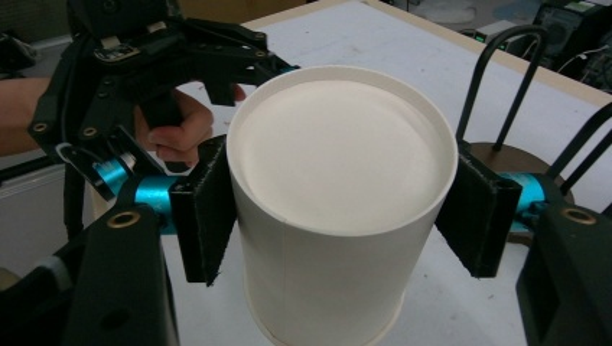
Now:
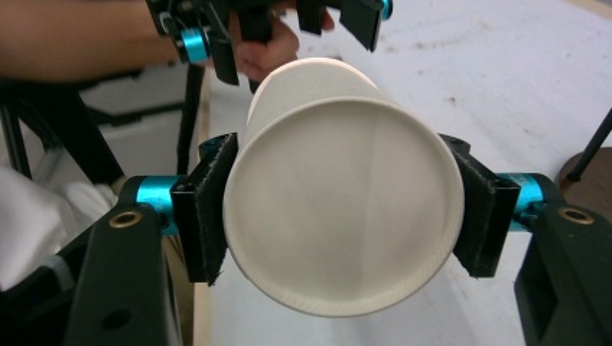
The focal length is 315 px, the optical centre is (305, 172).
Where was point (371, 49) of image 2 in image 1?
hidden
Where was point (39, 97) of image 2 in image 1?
out of view
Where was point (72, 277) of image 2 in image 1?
on the gripper
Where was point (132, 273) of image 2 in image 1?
on the gripper
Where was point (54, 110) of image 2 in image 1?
out of view
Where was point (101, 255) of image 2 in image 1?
on the gripper
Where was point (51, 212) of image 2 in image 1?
out of view
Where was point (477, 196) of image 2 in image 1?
on the gripper
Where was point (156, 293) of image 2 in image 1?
on the gripper
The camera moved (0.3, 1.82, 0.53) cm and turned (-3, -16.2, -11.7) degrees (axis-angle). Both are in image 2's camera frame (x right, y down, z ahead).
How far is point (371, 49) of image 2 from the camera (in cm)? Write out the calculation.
Same point in image 1: hidden, so can't triangulate
Estimated depth ~ 18.1 cm
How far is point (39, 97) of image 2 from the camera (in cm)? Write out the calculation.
Same point in image 1: out of view, so can't triangulate
Estimated depth ~ 39.6 cm
